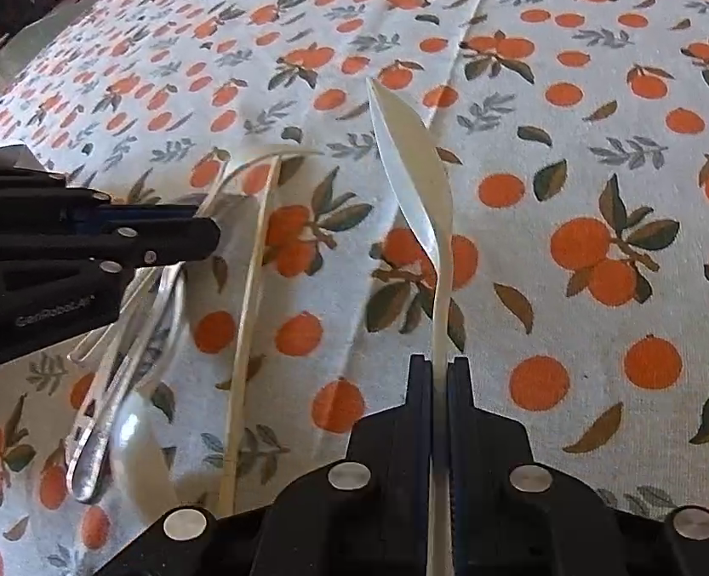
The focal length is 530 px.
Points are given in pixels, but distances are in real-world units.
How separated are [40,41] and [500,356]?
928 millimetres

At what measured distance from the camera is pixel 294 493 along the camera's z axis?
0.077 m

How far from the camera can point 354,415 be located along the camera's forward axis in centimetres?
18.6

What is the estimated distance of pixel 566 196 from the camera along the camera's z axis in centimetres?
21.1

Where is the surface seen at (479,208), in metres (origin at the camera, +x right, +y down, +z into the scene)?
(0.054, -0.034, 0.222)

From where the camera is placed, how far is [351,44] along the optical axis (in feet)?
1.116

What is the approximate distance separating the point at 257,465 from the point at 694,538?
157 mm

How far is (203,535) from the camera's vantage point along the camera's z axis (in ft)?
0.227

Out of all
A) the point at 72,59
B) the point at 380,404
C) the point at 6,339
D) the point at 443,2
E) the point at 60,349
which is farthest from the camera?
the point at 72,59

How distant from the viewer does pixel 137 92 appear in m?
0.412

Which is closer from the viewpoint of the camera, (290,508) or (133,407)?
(290,508)

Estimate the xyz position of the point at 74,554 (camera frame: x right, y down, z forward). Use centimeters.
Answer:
(-12.7, 11.7, 18.5)

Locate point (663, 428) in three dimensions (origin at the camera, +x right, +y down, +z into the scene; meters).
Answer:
(0.099, 0.049, 0.146)

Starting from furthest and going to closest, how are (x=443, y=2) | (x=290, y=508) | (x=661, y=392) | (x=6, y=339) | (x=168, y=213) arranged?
(x=443, y=2)
(x=168, y=213)
(x=661, y=392)
(x=6, y=339)
(x=290, y=508)

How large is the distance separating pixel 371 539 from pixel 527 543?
0.023m

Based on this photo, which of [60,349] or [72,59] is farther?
[72,59]

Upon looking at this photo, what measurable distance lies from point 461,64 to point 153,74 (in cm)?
28.6

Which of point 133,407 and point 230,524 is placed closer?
point 230,524

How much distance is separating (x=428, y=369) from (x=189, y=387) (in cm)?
13.6

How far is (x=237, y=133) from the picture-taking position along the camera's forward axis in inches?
12.38

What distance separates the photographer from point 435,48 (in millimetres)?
308

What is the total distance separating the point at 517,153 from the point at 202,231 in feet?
0.486

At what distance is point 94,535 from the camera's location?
0.616 feet
